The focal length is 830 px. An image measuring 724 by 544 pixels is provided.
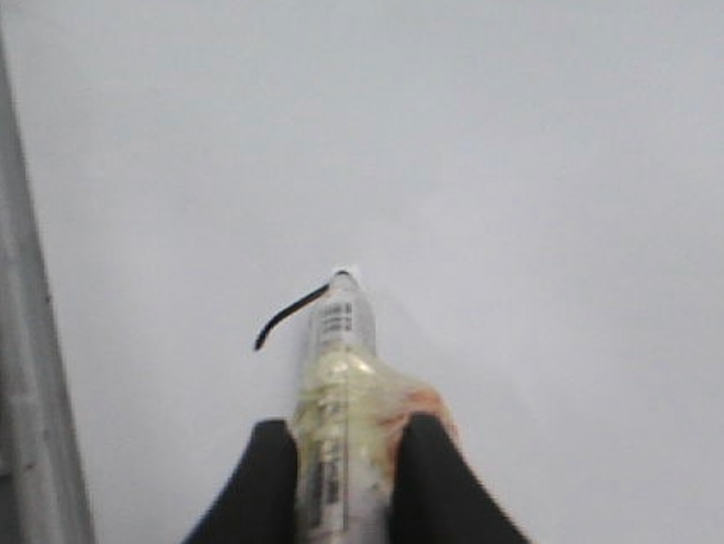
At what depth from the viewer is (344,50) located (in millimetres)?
261

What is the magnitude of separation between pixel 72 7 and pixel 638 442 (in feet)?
0.784

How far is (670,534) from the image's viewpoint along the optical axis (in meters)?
0.188

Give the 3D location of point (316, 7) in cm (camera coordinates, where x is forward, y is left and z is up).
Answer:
(27.1, 1.5, 8.6)

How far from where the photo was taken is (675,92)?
0.845 ft

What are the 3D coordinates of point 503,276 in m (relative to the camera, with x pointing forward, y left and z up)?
(0.223, -0.038, -0.001)

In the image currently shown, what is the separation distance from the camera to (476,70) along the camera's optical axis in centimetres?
25.8

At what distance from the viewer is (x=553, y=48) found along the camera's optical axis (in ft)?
0.868

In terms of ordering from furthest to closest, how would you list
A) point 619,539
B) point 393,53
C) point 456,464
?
point 393,53
point 619,539
point 456,464

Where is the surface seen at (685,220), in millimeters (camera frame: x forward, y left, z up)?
(233, -90, 14)

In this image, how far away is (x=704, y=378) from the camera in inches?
8.18

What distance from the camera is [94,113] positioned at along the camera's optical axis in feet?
0.906

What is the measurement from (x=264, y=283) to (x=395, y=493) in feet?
0.432

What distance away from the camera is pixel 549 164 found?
9.48 inches

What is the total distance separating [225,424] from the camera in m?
0.218

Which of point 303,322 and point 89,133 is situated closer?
point 303,322

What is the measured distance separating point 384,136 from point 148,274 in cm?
8.0

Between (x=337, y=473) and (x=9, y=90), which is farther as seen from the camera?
(x=9, y=90)

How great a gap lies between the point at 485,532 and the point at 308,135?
17.7 cm

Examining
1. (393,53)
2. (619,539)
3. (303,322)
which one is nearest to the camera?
(619,539)

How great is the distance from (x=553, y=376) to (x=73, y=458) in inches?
5.11

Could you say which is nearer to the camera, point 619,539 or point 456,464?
point 456,464

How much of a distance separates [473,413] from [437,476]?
11.1 cm
